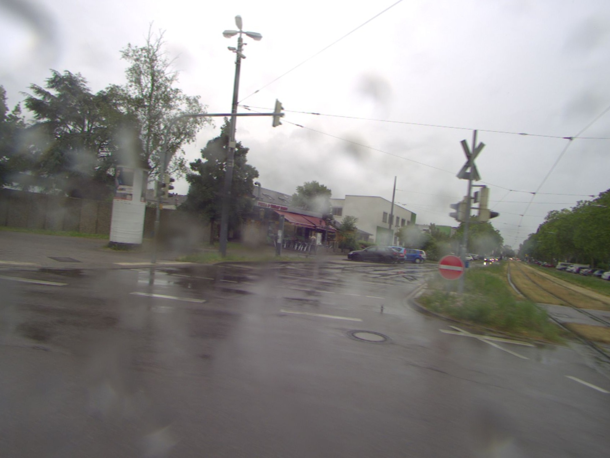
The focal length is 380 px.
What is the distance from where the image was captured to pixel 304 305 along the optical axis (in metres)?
7.99

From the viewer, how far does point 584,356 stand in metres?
6.49

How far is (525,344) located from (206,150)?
23067 mm

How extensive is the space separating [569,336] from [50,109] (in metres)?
53.5

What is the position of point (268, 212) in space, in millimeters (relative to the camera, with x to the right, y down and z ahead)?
(-3493, -1545, 36414)

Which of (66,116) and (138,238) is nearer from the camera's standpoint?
(138,238)

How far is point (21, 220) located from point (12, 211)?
73 cm

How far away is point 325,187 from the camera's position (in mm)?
44303

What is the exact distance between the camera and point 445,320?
841 cm

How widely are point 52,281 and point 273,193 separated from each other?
47662 mm

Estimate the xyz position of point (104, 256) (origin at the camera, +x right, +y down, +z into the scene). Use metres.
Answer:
(-7.61, 1.00, 14.09)

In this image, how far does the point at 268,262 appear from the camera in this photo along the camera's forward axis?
19238mm

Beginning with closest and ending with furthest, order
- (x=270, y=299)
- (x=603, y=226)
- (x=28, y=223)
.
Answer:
1. (x=270, y=299)
2. (x=28, y=223)
3. (x=603, y=226)

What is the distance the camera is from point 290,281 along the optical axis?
12114mm

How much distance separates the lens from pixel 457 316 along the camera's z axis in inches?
337

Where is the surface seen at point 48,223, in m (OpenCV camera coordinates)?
(-17.22, -0.36, 24.88)

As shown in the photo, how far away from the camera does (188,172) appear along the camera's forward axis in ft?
79.4

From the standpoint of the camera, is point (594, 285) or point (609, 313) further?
point (594, 285)

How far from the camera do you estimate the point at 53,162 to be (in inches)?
1657

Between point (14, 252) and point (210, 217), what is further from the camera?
point (210, 217)

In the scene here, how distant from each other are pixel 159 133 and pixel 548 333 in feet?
76.6

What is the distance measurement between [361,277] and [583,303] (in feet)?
28.3

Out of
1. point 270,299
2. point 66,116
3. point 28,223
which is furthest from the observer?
point 66,116
